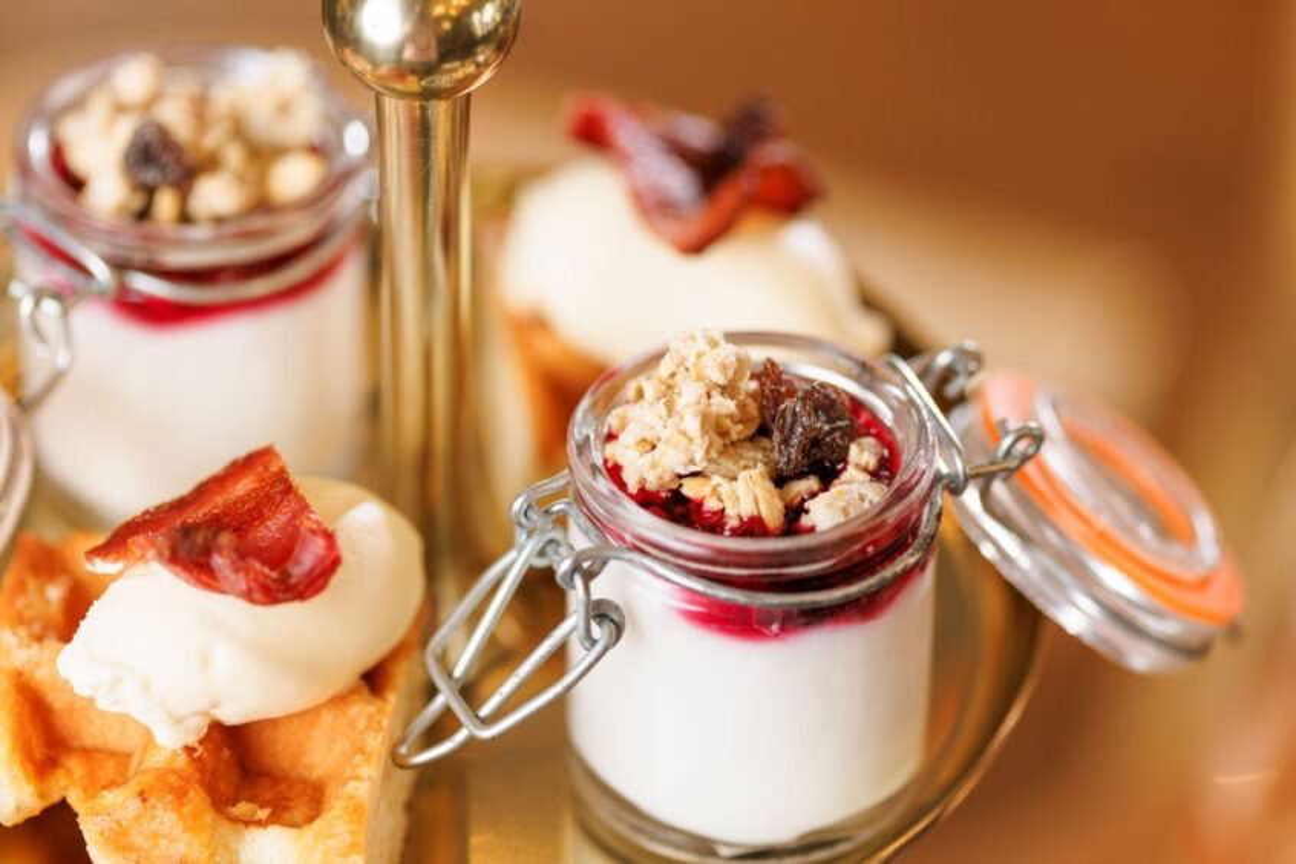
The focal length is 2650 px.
Prompt: I'd like to know which is nearer the camera: the jar filled with white yogurt near (190, 271) or the metal bail wire near (599, 550). Tell me briefly.
Response: the metal bail wire

Prompt: How far from the camera would you say the glass jar near (746, 665) is (millimetres)? Tell me briefly.
Response: Around 350 millimetres.

Prompt: What is the longest measurement of the glass jar near (746, 665) (millimetres)? Tell me briefly.
Response: I'd guess 69 millimetres.

Prompt: Not the length, the width: how wide is the glass jar near (746, 665) (millimetres)? Tell me briefly.
Response: Just about 47 millimetres.

Prompt: How much is the width of the jar filled with white yogurt near (190, 271) (millimetres)? Tell me briefly.
Response: Best guess: 54 millimetres.

